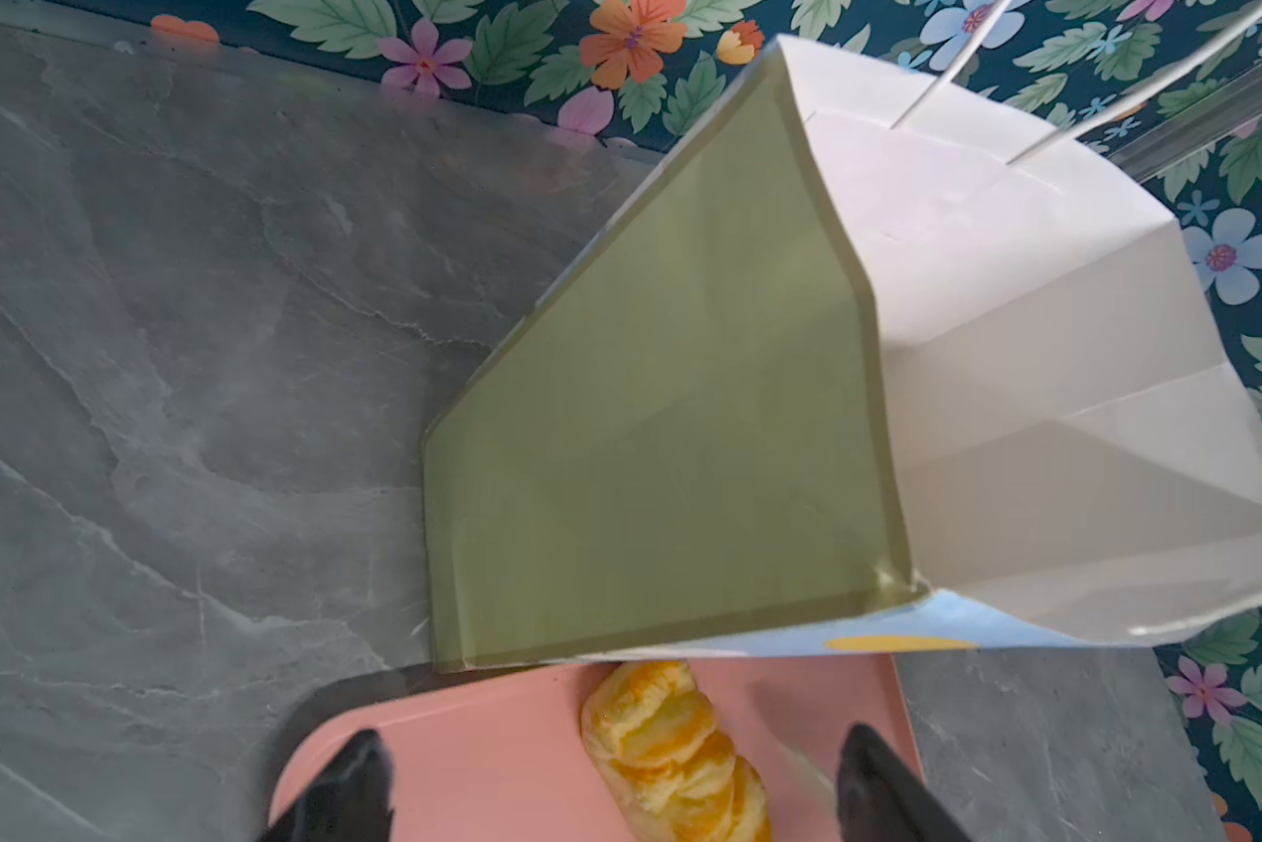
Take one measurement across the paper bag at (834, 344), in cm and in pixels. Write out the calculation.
True size ≈ 25.7 cm
Opposite edges: (491, 357), (1216, 331)
Apparent size = √((1216 - 491)² + (357 - 331)²) = 725 px
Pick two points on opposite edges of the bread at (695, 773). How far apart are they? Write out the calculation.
True size ≈ 5.9 cm
Opposite edges: (627, 818), (734, 749)
Apparent size = √((734 - 627)² + (818 - 749)²) = 127 px
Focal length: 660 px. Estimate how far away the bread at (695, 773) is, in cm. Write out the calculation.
Distance from the camera = focal length × true size / apparent size = 660 × 5.9 / 127 = 30.7 cm
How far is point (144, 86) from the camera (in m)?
0.339
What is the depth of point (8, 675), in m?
0.241
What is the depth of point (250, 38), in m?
0.390
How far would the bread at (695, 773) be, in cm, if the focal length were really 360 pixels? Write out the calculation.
Distance from the camera = focal length × true size / apparent size = 360 × 5.9 / 127 = 16.7 cm
